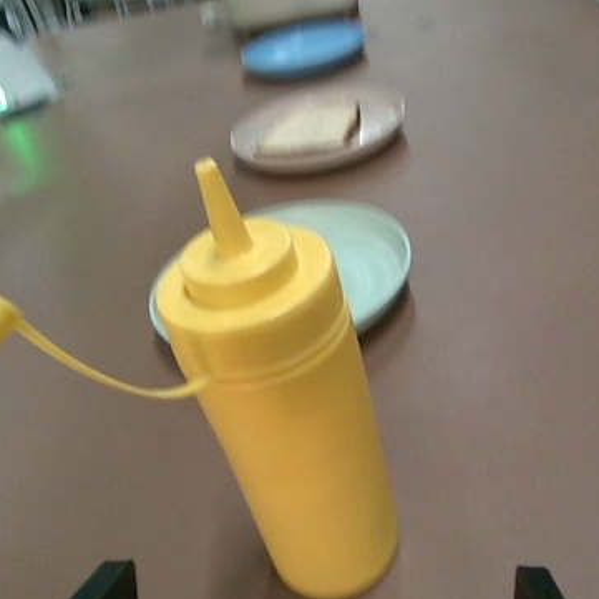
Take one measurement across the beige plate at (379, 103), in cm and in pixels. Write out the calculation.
Physical span ≈ 19.2 cm
Edge pixels: (231, 145), (401, 116)
Apparent span = sqrt((401 - 231)^2 + (145 - 116)^2) = 172 px
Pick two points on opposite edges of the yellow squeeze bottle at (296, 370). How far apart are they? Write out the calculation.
Physical span ≈ 5.9 cm
Edge pixels: (201, 405), (359, 348)
Apparent span = sqrt((359 - 201)^2 + (405 - 348)^2) = 168 px
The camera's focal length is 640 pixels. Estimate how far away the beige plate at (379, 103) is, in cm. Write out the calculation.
Depth = focal length * physical span / apparent span = 640 * 19.2 / 172 = 71.4 cm
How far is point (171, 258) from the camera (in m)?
0.572
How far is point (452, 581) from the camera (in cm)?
29.2
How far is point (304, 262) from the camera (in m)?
0.207
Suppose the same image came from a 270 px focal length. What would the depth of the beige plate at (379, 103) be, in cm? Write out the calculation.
Depth = focal length * physical span / apparent span = 270 * 19.2 / 172 = 30.1 cm
